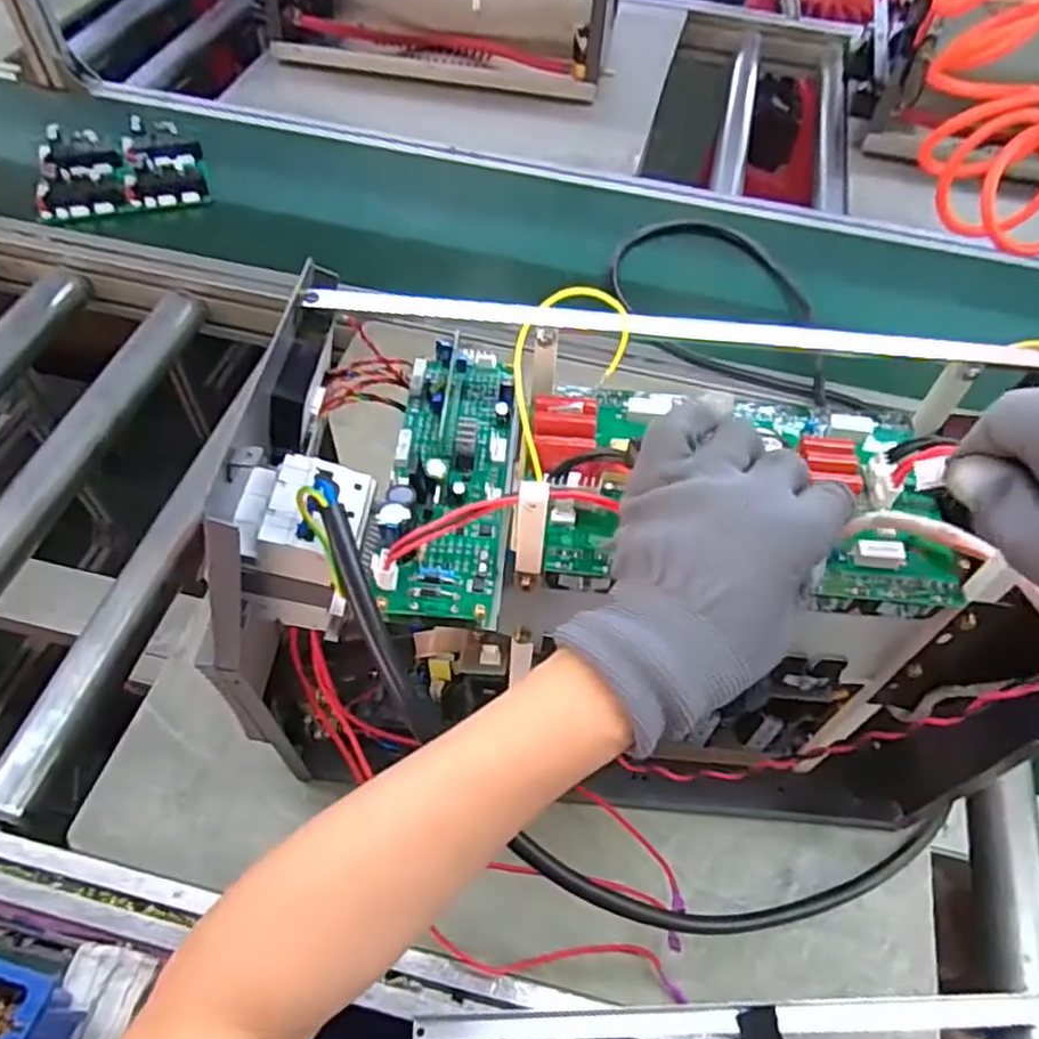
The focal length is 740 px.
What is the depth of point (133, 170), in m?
0.923
